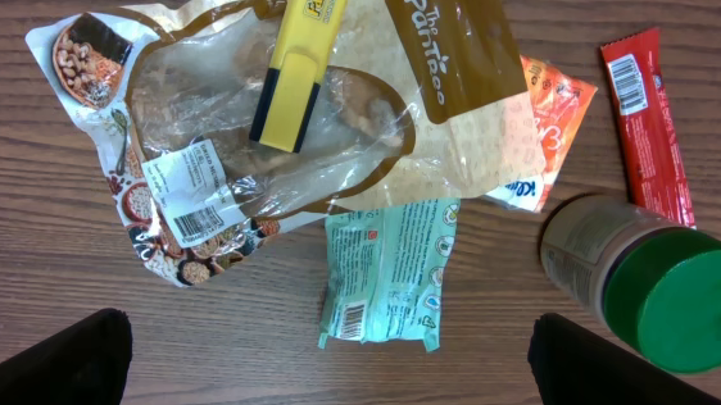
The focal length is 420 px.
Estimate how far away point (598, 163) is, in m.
0.257
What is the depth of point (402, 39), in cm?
19.7
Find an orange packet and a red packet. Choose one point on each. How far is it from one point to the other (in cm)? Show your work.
Orange packet: at (561, 92), depth ≈ 21.6 cm
Red packet: at (658, 182), depth ≈ 24.8 cm
Offset in the image plane ≈ 9.0 cm
Depth offset = 24.8 - 21.6 = 3.2 cm
Total distance = √(offset in the image plane² + depth offset²) = √(9.0² + 3.2²) = 9.6 cm
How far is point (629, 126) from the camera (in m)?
0.243
